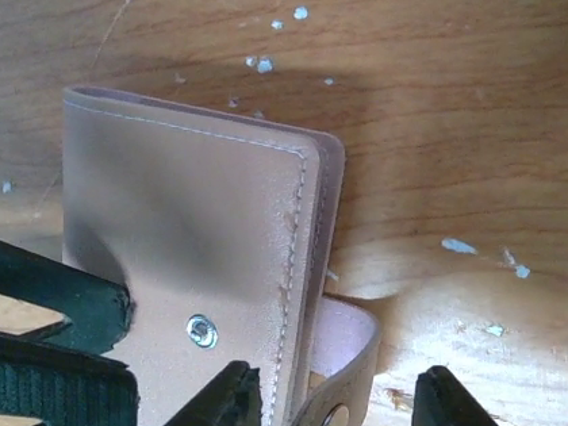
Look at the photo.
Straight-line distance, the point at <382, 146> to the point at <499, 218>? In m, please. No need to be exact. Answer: Straight line: 0.03 metres.
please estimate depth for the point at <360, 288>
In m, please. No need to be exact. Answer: Roughly 0.13 metres.
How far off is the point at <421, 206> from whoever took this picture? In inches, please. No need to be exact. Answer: 5 inches from the camera.
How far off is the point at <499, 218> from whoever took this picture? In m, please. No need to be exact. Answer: Roughly 0.11 metres from the viewpoint.
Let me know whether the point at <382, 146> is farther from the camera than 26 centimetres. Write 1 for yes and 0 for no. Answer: 0
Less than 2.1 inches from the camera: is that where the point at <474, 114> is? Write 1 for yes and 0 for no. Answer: 0
